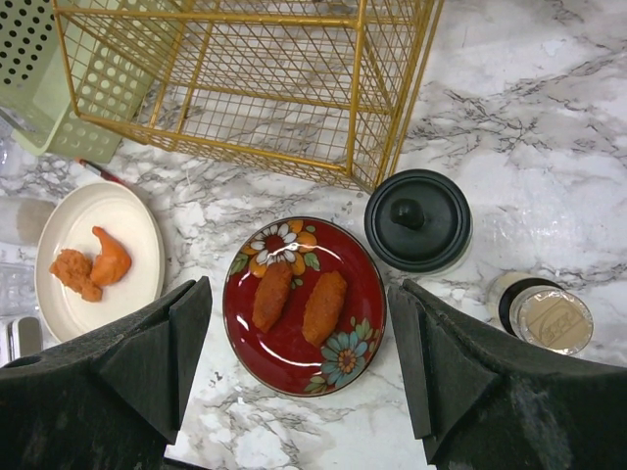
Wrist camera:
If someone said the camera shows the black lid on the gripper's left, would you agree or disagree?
Disagree.
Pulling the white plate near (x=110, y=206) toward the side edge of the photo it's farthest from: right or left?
Right.
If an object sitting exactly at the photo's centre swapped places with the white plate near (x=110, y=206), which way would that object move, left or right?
Left.
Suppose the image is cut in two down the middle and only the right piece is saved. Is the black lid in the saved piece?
Yes.
